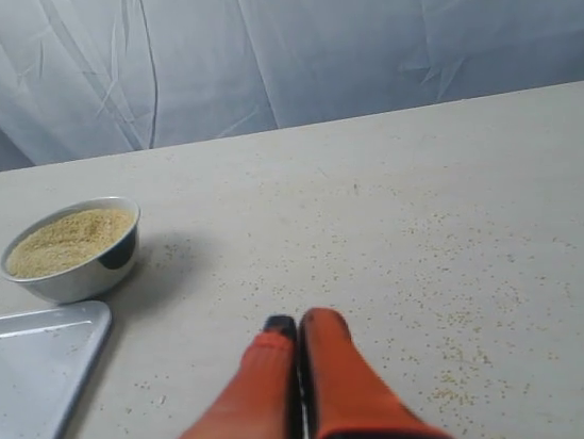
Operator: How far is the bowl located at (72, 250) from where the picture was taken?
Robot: ~50cm.
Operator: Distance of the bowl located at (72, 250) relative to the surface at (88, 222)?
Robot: ~5cm.
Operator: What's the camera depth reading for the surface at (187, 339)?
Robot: ~41cm.
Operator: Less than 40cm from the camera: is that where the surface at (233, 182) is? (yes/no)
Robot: No.
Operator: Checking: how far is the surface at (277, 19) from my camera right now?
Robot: ~77cm.
